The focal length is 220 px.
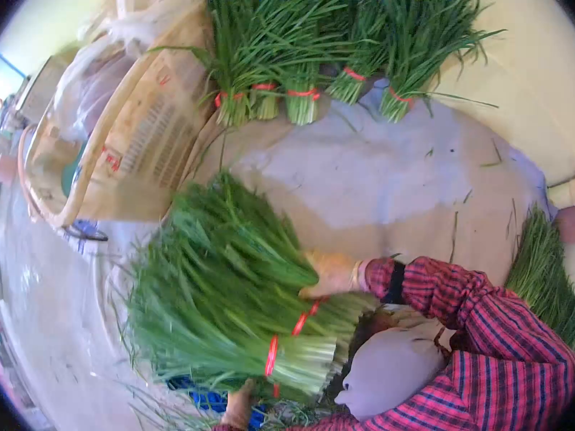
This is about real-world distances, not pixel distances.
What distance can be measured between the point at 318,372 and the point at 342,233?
33.4 centimetres

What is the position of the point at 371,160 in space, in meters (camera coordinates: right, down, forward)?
(0.221, -0.142, 0.538)

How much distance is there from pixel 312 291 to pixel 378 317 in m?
0.239

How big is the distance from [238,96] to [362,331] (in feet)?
2.213

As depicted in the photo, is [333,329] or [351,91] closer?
[333,329]

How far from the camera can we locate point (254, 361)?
28.2 cm

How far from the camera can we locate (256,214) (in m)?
0.498

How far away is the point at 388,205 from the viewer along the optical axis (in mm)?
520

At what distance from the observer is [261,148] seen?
561mm

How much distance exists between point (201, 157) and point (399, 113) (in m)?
0.571

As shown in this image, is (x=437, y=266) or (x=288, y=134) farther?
(x=288, y=134)

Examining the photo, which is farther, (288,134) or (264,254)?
(288,134)

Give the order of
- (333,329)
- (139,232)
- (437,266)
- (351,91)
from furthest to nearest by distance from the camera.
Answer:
1. (351,91)
2. (139,232)
3. (333,329)
4. (437,266)

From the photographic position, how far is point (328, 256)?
1.335 feet

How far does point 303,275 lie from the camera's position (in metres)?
0.417

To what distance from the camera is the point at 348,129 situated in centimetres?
55.1

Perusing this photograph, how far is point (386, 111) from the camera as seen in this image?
0.532 m

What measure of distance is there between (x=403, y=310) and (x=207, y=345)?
46.0cm

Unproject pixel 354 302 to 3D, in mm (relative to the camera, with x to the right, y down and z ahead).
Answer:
(132, 174, 403)

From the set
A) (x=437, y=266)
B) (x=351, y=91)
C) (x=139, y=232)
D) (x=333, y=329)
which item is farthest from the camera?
(x=351, y=91)

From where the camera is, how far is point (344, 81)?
0.506m

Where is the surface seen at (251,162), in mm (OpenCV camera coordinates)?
(-94, -137, 560)

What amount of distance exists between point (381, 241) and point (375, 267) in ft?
0.632
